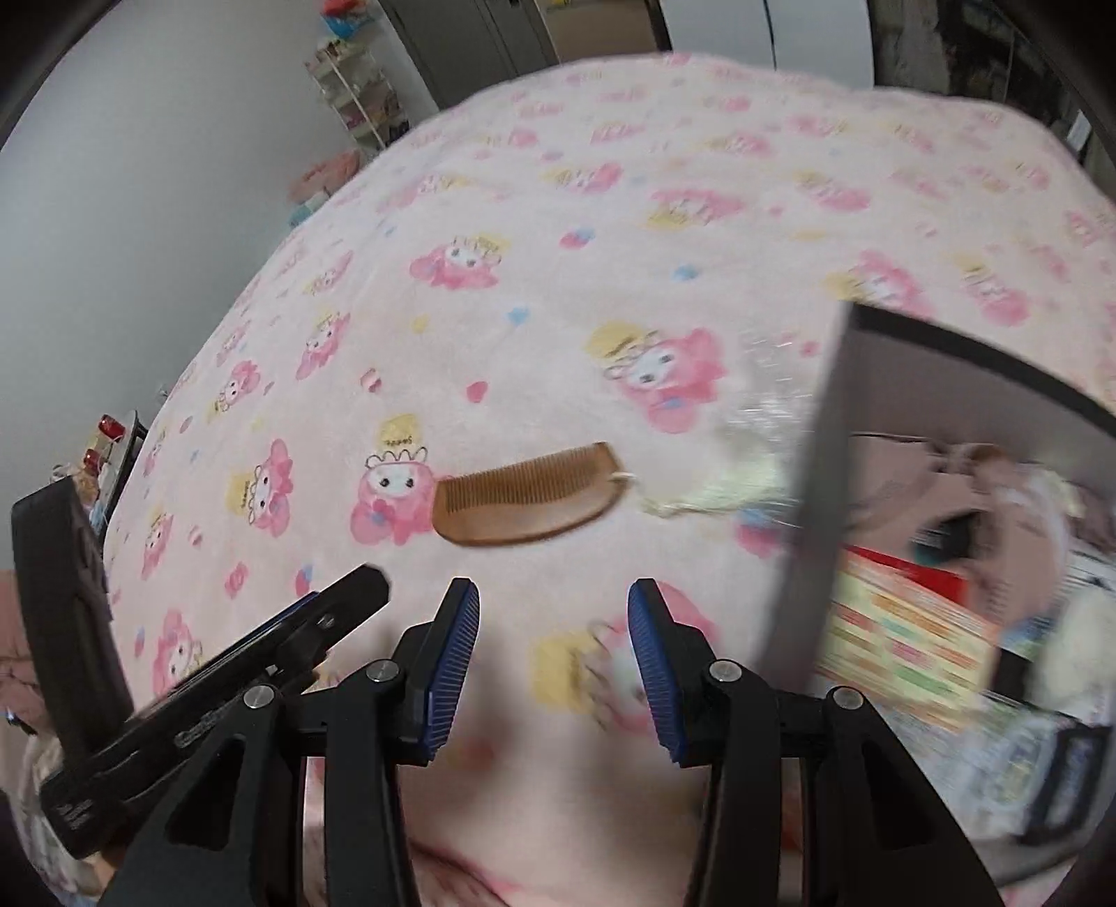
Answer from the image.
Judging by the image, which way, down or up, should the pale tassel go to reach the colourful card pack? down
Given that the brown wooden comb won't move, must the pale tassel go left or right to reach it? left
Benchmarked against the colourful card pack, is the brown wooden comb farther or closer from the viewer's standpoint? farther
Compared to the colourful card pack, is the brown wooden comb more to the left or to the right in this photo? left
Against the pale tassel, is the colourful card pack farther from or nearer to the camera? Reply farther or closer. closer
